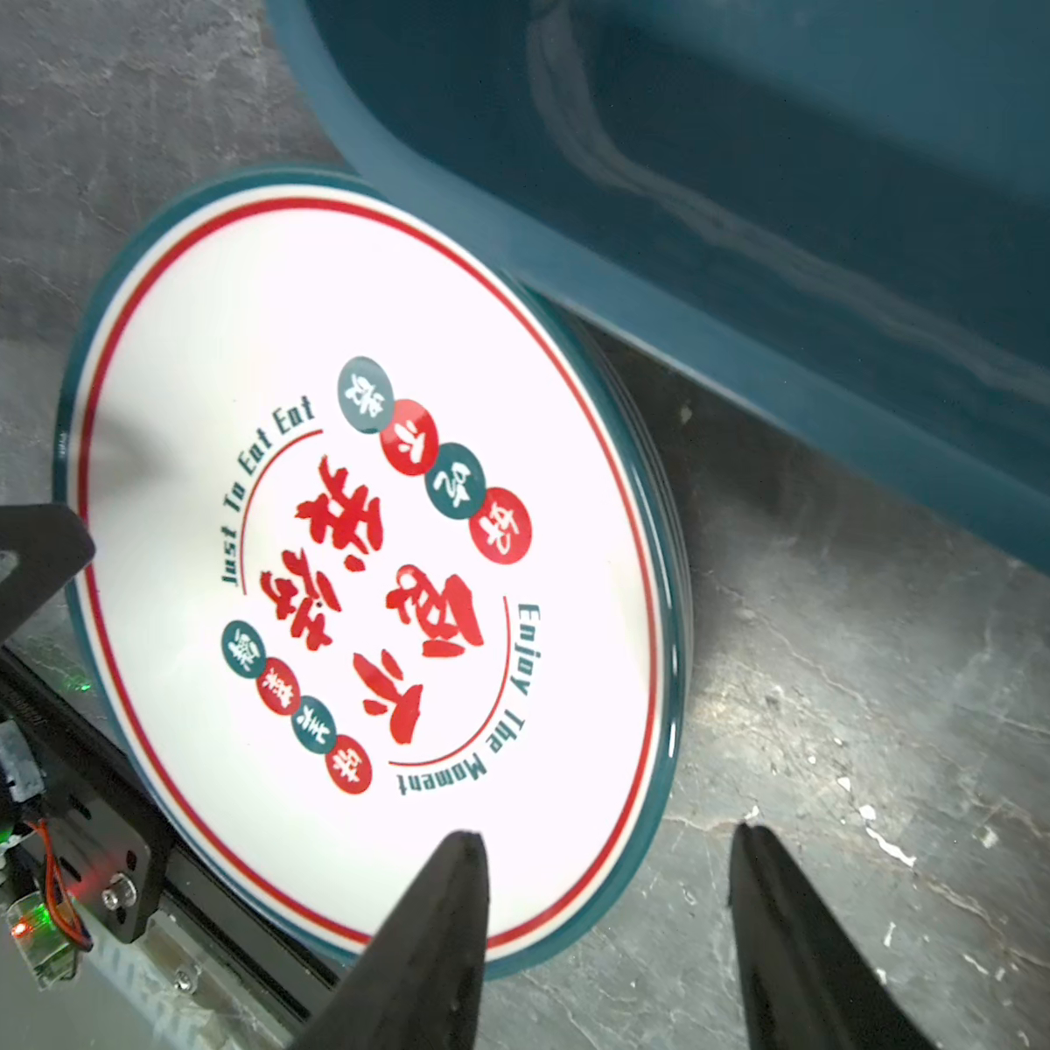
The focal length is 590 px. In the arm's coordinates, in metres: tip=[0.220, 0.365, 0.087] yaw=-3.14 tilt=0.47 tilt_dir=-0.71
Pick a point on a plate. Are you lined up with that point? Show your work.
Plate: at (376, 599)
Going straight down, the gripper lands at: (658, 738)
Gap right in the image ≈ -0.086 m
Gap up in the image ≈ 0.017 m
Image right, in the arm's axes = (cos(yaw), sin(yaw)) = (cos(-3.14), sin(-3.14)) = (-1.000, -0.002)
Image up, in the arm's axes = (-sin(yaw), cos(yaw)) = (0.002, -1.000)
Move = gap right × image right + gap up × image up = -0.086 × (-1.000, -0.002) + 0.017 × (0.002, -1.000) = (0.086, -0.017) m
New position = tip + move = (0.220, 0.365) + (0.086, -0.017) = (0.306, 0.348) m
Length of the move = √(0.086² + (-0.017)²) = 0.088 m
Lined up (within 0.02 m)? 0.088 ≥ 0.02, so no
